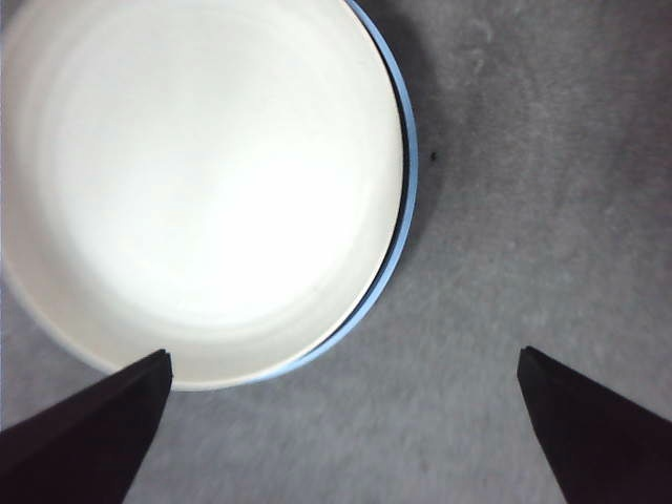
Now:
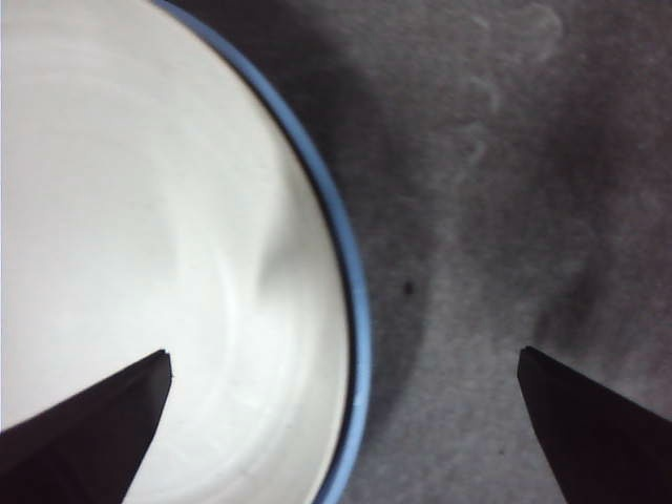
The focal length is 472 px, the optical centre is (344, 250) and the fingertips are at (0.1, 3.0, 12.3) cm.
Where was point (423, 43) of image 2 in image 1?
[446, 2]
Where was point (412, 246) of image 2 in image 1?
[436, 127]
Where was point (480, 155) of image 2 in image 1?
[480, 68]
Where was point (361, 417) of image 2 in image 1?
[404, 230]
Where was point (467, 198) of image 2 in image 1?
[472, 95]
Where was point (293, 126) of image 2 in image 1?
[376, 36]
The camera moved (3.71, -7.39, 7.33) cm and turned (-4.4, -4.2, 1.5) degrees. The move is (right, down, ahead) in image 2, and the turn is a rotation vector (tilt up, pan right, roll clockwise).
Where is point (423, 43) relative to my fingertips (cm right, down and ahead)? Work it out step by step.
Same point in image 1: (446, 2)
Lens distortion: small
With the camera's turn undone = (446, 2) rotated by (4.4, 4.2, -1.5) degrees = (481, -55)
Shift in y = -55 - 43 = -98 px
Pixels from centre = -55 - 250 = -305 px
Depth = (focal length × move down - pixels from centre × move ahead) / shift = (472 × (-7.39) - (-305) × 7.33) / (-98) = (-3488.08 - (-2235.65)) / (-98) = -1252.43 / (-98) = 12.8 cm
Right of the camera = (x - centre x) × depth / focal length = (423 - 344) × 12.8 / 472 = 2.1 cm
Down from the camera = (y - centre y) × depth / focal length = (43 - 250) × 12.8 / 472 = -5.6 cm
Offset = (right, down, depth) - fingertips = (2.1, -5.6, 12.8) - (0.1, 3.0, 12.3) = (2.0, -8.6, 0.5) cm
Would closing now pinch that exact spot? no
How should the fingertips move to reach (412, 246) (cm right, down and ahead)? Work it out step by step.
Same point in image 1: (436, 127)
Lens distortion: small
With the camera's turn undone = (436, 127) rotated by (4.4, 4.2, -1.5) degrees = (471, 82)
Shift in y = 82 - 246 = -164 px
Pixels from centre = 82 - 250 = -168 px
Depth = (focal length × move down - pixels from centre × move ahead) / shift = (472 × (-7.39) - (-168) × 7.33) / (-164) = (-3488.08 - (-1231.44)) / (-164) = -2256.64 / (-164) = 13.8 cm
Right of the camera = (x - centre x) × depth / focal length = (412 - 344) × 13.8 / 472 = 2.0 cm
Down from the camera = (y - centre y) × depth / focal length = (246 - 250) × 13.8 / 472 = -0.1 cm
Offset = (right, down, depth) - fingertips = (2.0, -0.1, 13.8) - (0.1, 3.0, 12.3) = (1.9, -3.1, 1.5) cm
Would closing now pinch that exact spot? no
